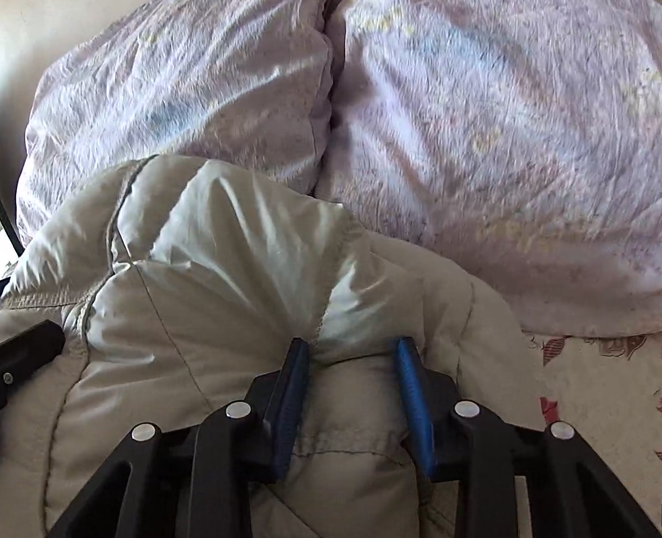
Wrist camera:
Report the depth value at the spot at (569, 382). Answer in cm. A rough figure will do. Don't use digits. seventeen centimetres
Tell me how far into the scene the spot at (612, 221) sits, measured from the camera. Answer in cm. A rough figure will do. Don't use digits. seventeen centimetres
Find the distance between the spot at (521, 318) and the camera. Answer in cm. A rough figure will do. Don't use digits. twenty-one centimetres
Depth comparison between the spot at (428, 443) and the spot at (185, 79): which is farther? the spot at (185, 79)
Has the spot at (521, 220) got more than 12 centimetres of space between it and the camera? yes
